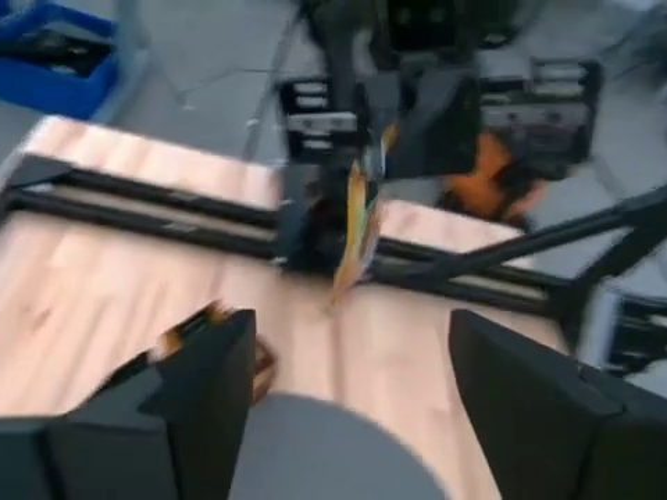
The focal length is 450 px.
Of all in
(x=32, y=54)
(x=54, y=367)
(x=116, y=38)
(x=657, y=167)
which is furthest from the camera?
(x=657, y=167)

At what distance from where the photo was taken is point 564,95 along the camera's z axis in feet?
0.79

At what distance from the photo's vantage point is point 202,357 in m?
0.08

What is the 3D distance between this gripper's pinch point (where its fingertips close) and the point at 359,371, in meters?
0.41

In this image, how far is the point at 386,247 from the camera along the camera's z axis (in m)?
0.62

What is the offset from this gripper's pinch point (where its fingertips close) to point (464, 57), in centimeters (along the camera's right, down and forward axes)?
(6.9, -12.9, 14.9)

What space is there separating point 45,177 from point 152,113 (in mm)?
1685

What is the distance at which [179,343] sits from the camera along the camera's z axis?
38.2cm

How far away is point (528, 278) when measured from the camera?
680mm

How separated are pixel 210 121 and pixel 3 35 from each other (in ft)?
2.95

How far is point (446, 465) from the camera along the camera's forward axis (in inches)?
18.12

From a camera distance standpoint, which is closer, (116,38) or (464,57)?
(464,57)

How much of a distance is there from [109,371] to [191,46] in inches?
101.00

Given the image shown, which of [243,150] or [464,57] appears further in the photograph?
[243,150]

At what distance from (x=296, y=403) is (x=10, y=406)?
254 millimetres

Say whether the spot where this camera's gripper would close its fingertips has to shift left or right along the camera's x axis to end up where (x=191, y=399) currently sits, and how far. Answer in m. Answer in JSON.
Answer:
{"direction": "left", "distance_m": 0.026}

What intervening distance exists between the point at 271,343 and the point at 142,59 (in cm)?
209.3

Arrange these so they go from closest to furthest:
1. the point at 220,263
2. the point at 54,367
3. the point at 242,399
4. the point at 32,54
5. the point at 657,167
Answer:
1. the point at 242,399
2. the point at 54,367
3. the point at 220,263
4. the point at 32,54
5. the point at 657,167

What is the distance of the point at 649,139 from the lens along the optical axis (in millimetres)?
3782

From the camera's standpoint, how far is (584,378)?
0.07m

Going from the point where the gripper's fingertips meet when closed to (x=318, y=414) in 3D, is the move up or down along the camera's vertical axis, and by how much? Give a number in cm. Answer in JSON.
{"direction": "down", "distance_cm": 14.6}

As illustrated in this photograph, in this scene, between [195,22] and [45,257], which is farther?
[195,22]

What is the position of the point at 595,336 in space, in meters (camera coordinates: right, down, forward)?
(0.344, 0.115, 0.602)

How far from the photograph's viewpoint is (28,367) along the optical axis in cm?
39.3

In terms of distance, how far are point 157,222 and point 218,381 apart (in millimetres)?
502

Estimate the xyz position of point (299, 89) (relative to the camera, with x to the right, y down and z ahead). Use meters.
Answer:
(-0.022, -0.102, 0.285)

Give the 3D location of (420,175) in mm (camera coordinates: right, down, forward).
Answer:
(43, -37, 227)
